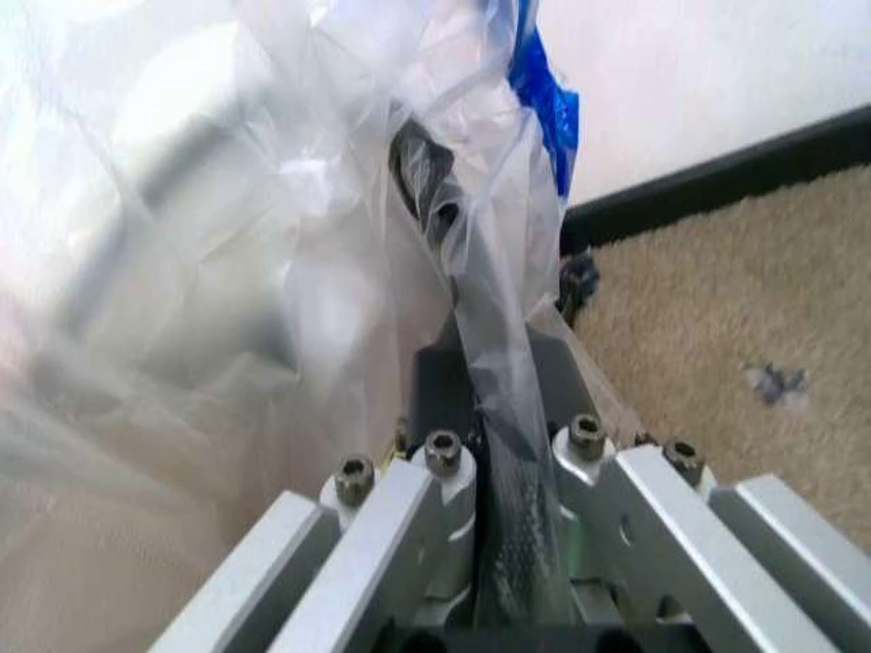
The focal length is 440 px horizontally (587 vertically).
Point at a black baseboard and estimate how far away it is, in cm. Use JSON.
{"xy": [830, 146], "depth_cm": 40.2}
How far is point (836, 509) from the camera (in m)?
0.32
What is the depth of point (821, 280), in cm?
38.9
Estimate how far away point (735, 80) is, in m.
0.37
